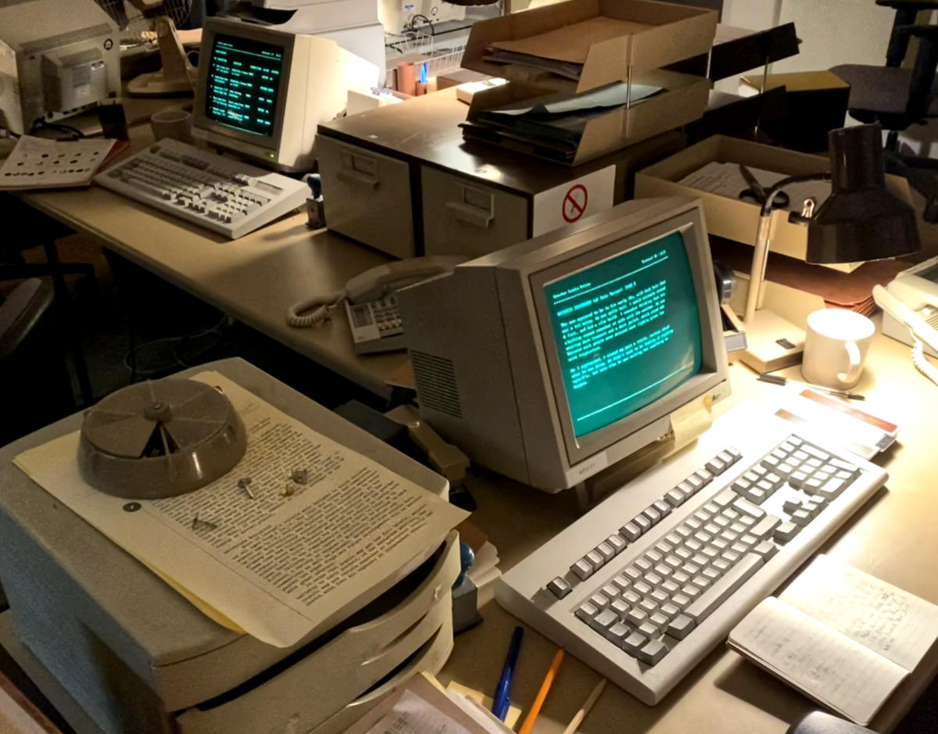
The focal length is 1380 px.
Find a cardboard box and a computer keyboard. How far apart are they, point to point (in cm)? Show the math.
Cardboard box: at (740, 210), depth ≈ 193.2 cm
Computer keyboard: at (686, 551), depth ≈ 150.8 cm
Gap in the image plane ≈ 44.3 cm
Depth gap = 193.2 − 150.8 = 42.4 cm
Total distance = √(gap in the image plane² + depth gap²) = √(44.3² + 42.4²) = 61.3 cm
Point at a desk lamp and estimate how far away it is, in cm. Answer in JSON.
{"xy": [829, 234], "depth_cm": 164.4}
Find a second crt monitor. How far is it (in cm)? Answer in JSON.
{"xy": [571, 341], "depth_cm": 155.3}
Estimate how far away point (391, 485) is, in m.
1.346
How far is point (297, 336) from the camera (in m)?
1.951
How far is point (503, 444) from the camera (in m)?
1.586
